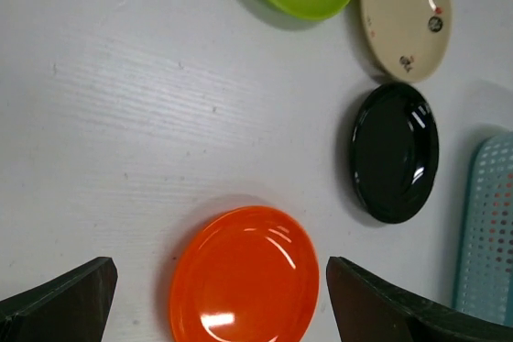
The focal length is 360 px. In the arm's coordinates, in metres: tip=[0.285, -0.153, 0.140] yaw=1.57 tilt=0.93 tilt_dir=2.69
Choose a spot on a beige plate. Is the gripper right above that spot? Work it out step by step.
Beige plate: at (407, 31)
Spot straight below the gripper: (134, 235)
Gap right in the image ≈ 0.302 m
Gap up in the image ≈ 0.206 m
Image right, in the arm's axes = (cos(yaw), sin(yaw)) = (cos(1.57), sin(1.57)) = (0.001, 1.000)
Image up, in the arm's axes = (-sin(yaw), cos(yaw)) = (-1.000, 0.001)
Move = gap right · image right + gap up · image up = 0.302 · (0.001, 1.000) + 0.206 · (-1.000, 0.001) = (-0.206, 0.302) m
Target = tip + move = (0.285, -0.153) + (-0.206, 0.302) = (0.079, 0.149) m
Length of the move = √((-0.206)² + 0.302²) = 0.366 m
Lined up (within 0.02 m)? 0.366 ≥ 0.02, so no
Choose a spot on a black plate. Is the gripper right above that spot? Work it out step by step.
Black plate: at (394, 139)
Spot straight below the gripper: (134, 235)
Gap right in the image ≈ 0.284 m
Gap up in the image ≈ 0.088 m
Image right, in the arm's axes = (cos(yaw), sin(yaw)) = (cos(1.57), sin(1.57)) = (0.001, 1.000)
Image up, in the arm's axes = (-sin(yaw), cos(yaw)) = (-1.000, 0.001)
Move = gap right · image right + gap up · image up = 0.284 · (0.001, 1.000) + 0.088 · (-1.000, 0.001) = (-0.088, 0.284) m
Target = tip + move = (0.285, -0.153) + (-0.088, 0.284) = (0.197, 0.131) m
Length of the move = √((-0.088)² + 0.284²) = 0.297 m
Lined up (within 0.02 m)? 0.297 ≥ 0.02, so no
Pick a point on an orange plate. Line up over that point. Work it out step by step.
Orange plate: at (244, 292)
Spot straight below the gripper: (134, 235)
Gap right in the image ≈ 0.093 m
Gap up in the image ≈ -0.055 m
Image right, in the arm's axes = (cos(yaw), sin(yaw)) = (cos(1.57), sin(1.57)) = (0.001, 1.000)
Image up, in the arm's axes = (-sin(yaw), cos(yaw)) = (-1.000, 0.001)
Move = gap right · image right + gap up · image up = 0.093 · (0.001, 1.000) + (-0.055) · (-1.000, 0.001) = (0.055, 0.093) m
Target = tip + move = (0.285, -0.153) + (0.055, 0.093) = (0.340, -0.060) m
Length of the move = √(0.055² + 0.093²) = 0.108 m
Lined up before the move (within 0.02 m)? 0.108 ≥ 0.02, so no
